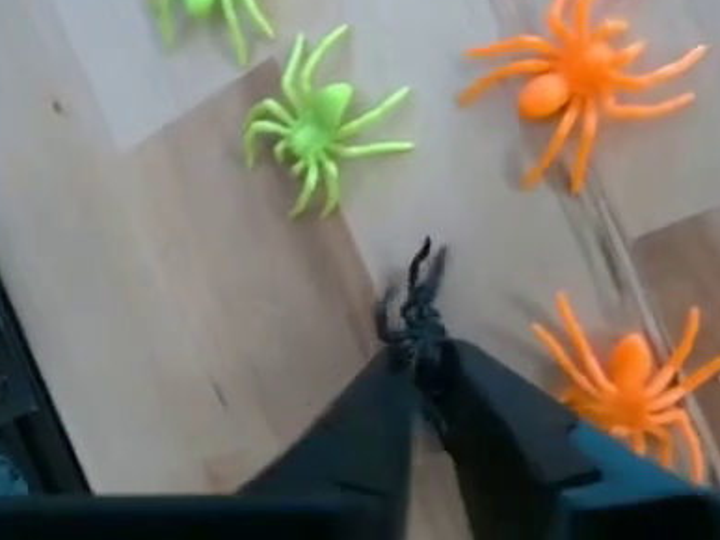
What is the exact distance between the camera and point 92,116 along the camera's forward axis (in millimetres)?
124

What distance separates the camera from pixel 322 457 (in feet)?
0.214

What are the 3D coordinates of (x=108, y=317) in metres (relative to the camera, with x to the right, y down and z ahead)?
(-0.054, 0.010, 0.133)

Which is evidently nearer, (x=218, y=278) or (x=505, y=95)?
(x=505, y=95)

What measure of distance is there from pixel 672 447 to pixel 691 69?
2.29 inches

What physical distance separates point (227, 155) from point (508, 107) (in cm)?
5.2

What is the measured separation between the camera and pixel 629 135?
3.51 inches

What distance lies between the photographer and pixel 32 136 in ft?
0.428

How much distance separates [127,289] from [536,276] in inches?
3.31

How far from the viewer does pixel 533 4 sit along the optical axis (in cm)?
9.0

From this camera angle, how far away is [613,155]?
0.297 feet

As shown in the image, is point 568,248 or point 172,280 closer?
point 568,248

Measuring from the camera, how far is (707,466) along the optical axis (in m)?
0.094

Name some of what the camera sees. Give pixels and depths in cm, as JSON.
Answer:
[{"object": "black spider", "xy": [415, 311], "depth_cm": 10.6}]

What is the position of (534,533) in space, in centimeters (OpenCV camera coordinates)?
(1.9, 2.8, 6.4)

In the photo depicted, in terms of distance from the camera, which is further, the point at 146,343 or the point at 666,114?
the point at 146,343

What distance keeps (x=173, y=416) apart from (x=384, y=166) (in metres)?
0.072

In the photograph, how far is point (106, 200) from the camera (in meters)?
0.127
